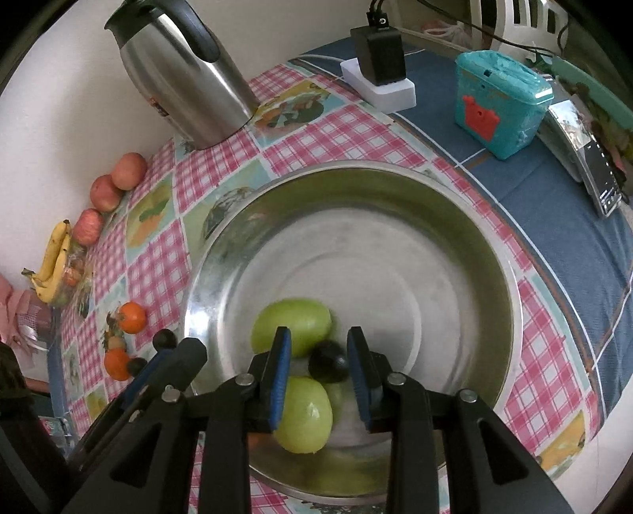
From the camera's point of view, which is nearer: point 185,92 or the metal basin located at 396,178?
The metal basin located at 396,178.
From the camera's point of view, which is nearer: point 150,288 or the plum located at 326,362?
The plum located at 326,362.
From the camera's point of view, which is nearer: point 450,206 or point 251,377?
Point 251,377.
From the camera's point of view, which is nearer: point 182,152 or point 317,82?
Point 317,82.
What's the camera's distance to point 472,119? No need to be exact.
16 cm.
What is the Euclidean distance between point 182,152 and the metal basin located at 396,178? No need to be exact.
34 cm.
Measure the straight-line distance from the plum located at 326,362 to point 150,288. No need to be exact.
23 cm.
Can you measure point 450,206 to point 317,82? No need to be exact.
27 cm.
